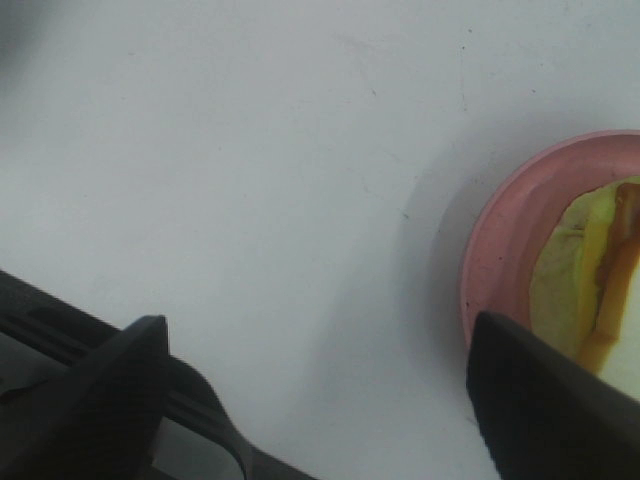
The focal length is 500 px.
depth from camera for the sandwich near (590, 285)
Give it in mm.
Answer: 285 mm
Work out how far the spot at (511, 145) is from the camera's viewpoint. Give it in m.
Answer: 0.322 m
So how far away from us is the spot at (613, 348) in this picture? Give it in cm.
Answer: 25.8 cm
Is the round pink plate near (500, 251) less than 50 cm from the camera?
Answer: yes
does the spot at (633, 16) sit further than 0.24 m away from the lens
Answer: yes
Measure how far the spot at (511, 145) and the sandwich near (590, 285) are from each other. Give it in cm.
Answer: 9.8 cm
